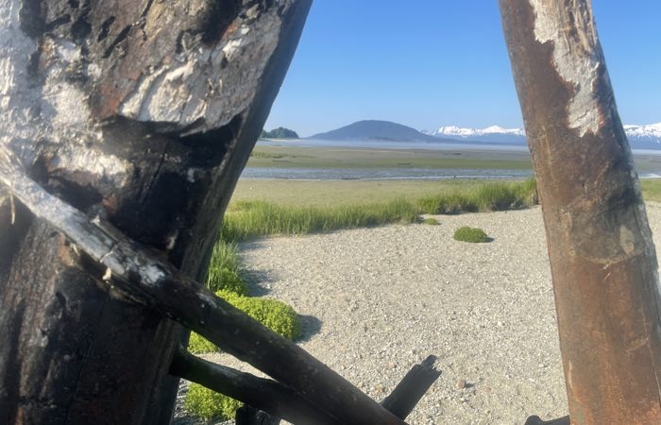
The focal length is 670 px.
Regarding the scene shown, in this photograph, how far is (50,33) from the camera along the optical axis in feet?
4.17

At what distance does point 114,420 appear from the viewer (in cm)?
131

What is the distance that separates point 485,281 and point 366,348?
4.84 metres

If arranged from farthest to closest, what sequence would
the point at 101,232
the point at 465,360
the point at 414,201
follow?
1. the point at 414,201
2. the point at 465,360
3. the point at 101,232

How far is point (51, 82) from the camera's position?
1265 millimetres

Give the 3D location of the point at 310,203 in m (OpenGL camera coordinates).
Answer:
(-0.78, 0.34, -25.73)

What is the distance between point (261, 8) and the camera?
1.28m

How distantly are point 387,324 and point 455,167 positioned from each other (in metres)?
53.2

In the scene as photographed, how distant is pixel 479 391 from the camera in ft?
23.7

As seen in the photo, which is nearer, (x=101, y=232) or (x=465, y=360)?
(x=101, y=232)

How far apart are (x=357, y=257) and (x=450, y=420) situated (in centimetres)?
812

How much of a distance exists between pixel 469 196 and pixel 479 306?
12967mm

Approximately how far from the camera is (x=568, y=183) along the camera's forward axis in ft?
4.94

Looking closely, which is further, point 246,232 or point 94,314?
point 246,232

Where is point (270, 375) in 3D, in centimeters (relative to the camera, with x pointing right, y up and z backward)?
(-12, -34, -138)

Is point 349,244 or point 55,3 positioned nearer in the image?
point 55,3

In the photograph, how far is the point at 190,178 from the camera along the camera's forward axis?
1.26 meters

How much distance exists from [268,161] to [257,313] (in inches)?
1856

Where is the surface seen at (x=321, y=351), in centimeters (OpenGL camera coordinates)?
(-11, -176, -844)

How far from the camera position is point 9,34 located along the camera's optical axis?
127cm

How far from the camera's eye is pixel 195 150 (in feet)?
4.14

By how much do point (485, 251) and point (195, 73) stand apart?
15.1 metres

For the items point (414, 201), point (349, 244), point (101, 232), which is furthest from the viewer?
point (414, 201)
